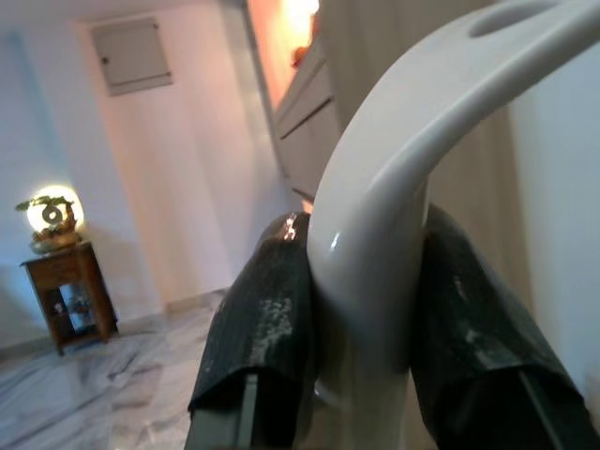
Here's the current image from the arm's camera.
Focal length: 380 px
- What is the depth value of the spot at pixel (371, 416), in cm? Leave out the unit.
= 8.0
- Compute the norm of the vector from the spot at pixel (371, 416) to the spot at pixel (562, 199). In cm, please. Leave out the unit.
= 97.3
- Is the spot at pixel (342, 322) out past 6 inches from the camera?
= no
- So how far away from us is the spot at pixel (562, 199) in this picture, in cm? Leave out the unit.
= 86.5
